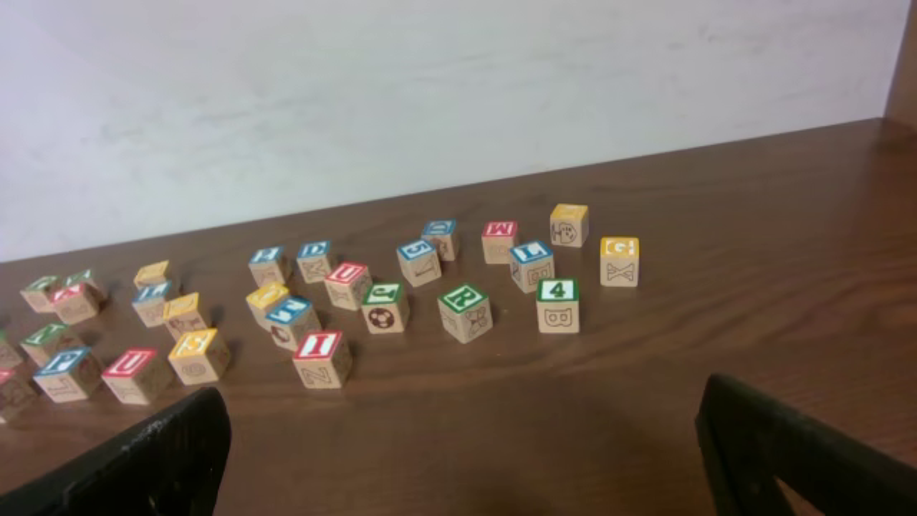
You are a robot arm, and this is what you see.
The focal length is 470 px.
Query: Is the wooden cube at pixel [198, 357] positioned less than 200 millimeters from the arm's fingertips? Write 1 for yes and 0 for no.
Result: 0
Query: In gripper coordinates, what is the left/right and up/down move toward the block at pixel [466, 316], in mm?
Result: Right: 8 millimeters, down: 114 millimeters
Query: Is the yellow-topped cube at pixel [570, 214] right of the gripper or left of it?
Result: Right
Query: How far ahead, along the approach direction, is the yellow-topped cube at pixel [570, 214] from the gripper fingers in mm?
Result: Approximately 351 millimeters
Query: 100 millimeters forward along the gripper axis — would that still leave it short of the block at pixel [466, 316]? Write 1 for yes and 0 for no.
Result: 1
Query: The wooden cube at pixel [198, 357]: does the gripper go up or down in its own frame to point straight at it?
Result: Down
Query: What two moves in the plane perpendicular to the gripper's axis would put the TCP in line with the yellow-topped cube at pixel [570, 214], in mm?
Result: Right: 110 millimeters, down: 77 millimeters
